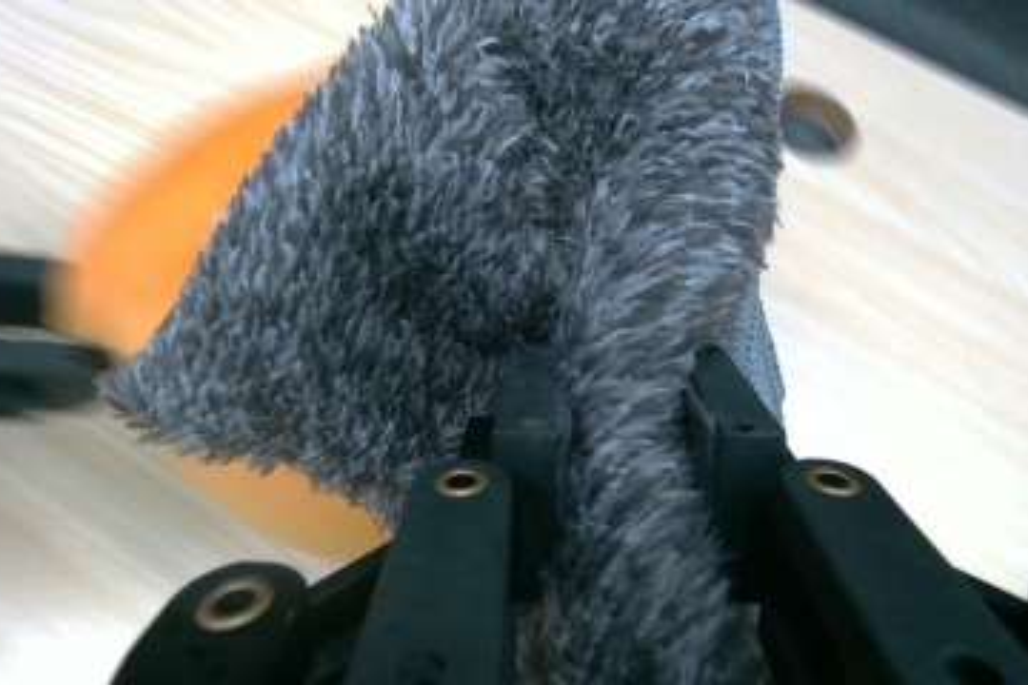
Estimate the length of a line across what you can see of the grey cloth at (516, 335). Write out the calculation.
Actual span ≈ 8.8 cm
Endpoints: (167, 320), (729, 345)
Apparent span = √((729 - 167)² + (345 - 320)²) = 563 px
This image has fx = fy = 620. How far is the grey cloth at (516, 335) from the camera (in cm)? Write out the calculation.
Distance = focal length · actual span / apparent span = 620 · 8.8 / 563 = 9.7 cm
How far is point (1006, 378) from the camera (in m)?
0.262
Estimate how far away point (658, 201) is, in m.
0.093
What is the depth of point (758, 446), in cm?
7.5
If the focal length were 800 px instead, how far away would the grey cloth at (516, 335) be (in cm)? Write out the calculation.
Distance = focal length · actual span / apparent span = 800 · 8.8 / 563 = 12.5 cm
